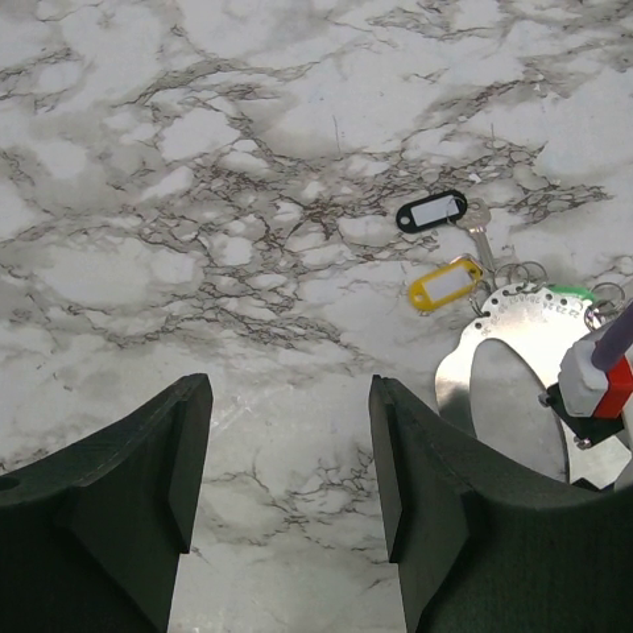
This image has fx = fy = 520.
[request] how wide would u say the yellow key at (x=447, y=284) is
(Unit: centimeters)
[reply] 2.2 centimeters.
